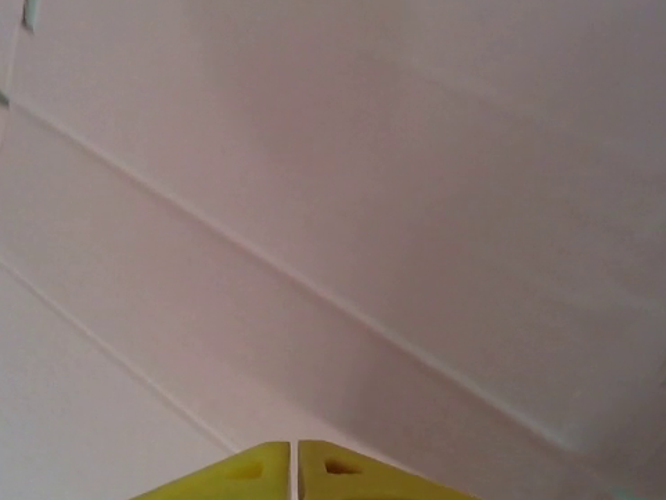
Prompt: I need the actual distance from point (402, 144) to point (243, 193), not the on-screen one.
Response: That's roughly 3.3 cm.

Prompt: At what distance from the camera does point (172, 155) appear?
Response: I'd estimate 11.2 cm.

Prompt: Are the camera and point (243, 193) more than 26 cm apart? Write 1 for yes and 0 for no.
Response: 0

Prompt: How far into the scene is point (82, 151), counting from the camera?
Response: I'd say 12.2 cm.

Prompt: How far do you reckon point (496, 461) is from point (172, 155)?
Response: Just about 8.5 cm.

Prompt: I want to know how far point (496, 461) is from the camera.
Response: Its depth is about 9.5 cm.

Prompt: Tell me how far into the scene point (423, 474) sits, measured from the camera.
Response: Approximately 10.1 cm.

